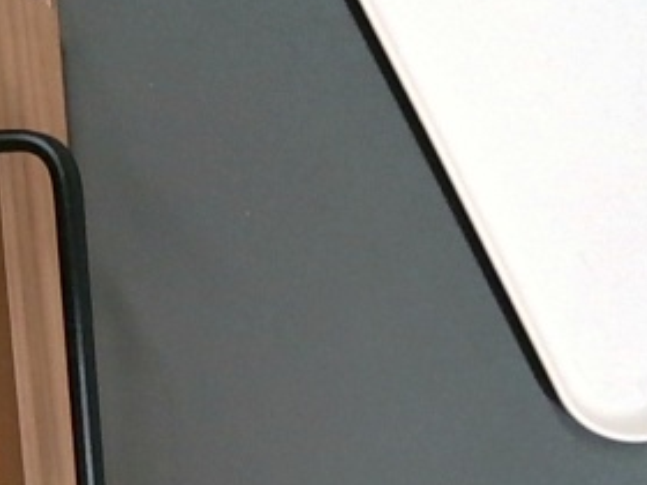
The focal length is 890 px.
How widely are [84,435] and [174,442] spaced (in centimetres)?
14.4

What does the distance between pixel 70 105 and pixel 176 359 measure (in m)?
0.128

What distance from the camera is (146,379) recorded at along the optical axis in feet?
1.360

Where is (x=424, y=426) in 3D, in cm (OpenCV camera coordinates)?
(4.5, 8.5, 41.8)

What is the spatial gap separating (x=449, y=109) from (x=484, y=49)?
0.028 m

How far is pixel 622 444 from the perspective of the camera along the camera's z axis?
16.55 inches

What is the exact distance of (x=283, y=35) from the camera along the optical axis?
40.1 cm

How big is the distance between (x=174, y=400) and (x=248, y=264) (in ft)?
0.244

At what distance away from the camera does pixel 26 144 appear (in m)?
0.268

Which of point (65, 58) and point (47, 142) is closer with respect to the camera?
point (47, 142)

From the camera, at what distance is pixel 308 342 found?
414 mm

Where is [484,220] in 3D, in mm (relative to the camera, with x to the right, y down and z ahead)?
(68, -9, 407)

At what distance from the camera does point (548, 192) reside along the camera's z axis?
1.337 feet

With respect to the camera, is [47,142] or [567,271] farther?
[567,271]

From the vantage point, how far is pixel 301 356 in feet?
1.360

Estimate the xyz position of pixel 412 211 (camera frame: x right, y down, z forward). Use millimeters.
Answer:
(38, -13, 409)

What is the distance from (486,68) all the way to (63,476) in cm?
24.6

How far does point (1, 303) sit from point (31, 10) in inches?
5.09

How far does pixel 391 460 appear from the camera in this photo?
16.51 inches

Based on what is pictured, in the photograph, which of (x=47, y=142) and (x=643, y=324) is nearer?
(x=47, y=142)

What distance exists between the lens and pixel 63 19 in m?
0.398
